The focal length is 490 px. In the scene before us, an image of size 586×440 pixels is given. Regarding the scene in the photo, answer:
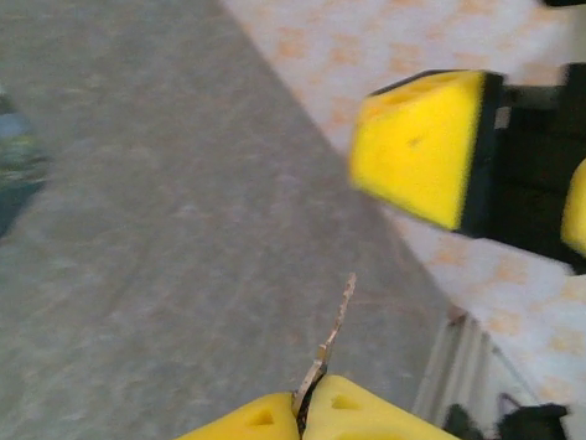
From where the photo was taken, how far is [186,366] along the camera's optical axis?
383 millimetres

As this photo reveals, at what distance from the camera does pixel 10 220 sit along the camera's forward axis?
31.8cm

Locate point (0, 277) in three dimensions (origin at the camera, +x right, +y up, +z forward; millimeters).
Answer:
(-194, -38, 322)

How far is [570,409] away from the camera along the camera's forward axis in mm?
457

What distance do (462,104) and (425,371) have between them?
517 millimetres

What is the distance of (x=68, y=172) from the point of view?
402 mm

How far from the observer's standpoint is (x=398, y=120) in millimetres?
152

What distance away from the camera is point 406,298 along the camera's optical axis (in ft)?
2.231

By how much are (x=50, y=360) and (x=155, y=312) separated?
0.293 feet

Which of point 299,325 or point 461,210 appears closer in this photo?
point 461,210

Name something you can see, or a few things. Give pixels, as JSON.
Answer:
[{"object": "key", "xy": [328, 337]}]

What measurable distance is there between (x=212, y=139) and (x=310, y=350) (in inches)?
10.24

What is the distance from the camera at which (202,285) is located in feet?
1.435

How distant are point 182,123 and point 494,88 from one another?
16.40 inches

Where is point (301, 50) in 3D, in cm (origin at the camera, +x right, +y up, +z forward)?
(1.4, 27.3, 78.8)

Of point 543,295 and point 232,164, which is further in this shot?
point 543,295

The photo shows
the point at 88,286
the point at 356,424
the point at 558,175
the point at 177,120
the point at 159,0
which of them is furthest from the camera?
the point at 159,0

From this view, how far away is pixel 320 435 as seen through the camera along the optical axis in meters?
0.071
